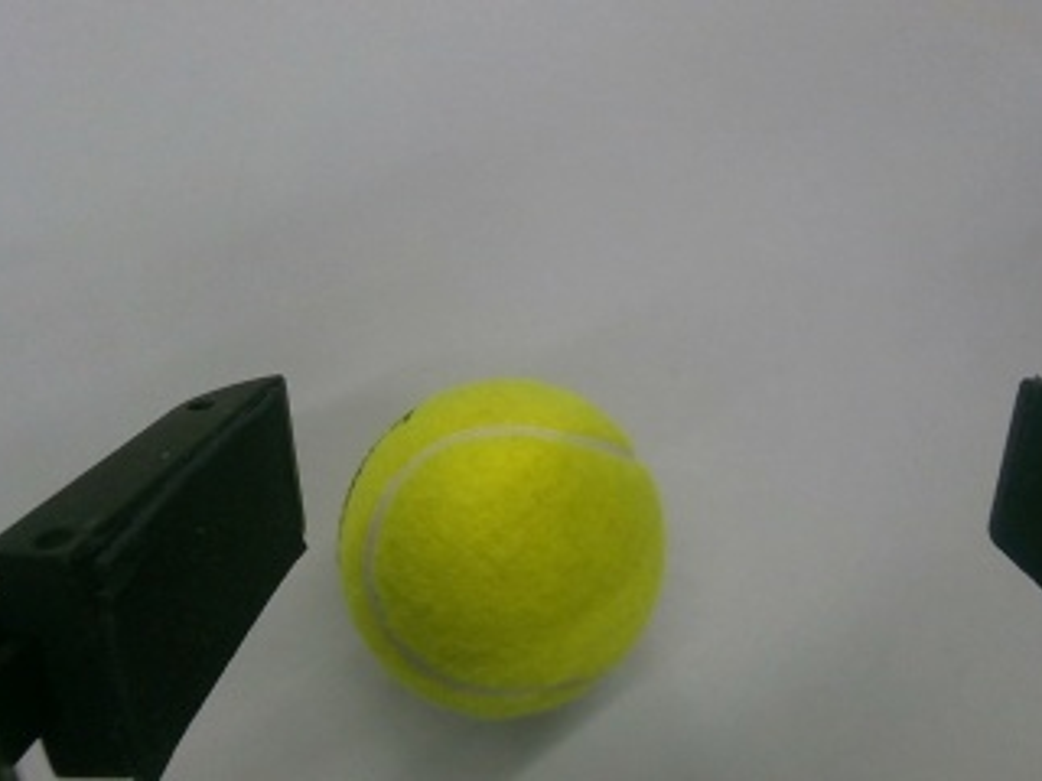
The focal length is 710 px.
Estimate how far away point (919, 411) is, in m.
0.23
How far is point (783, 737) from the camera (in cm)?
17.5
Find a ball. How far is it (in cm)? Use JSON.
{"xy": [506, 545], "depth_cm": 11.8}
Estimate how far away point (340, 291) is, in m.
0.21
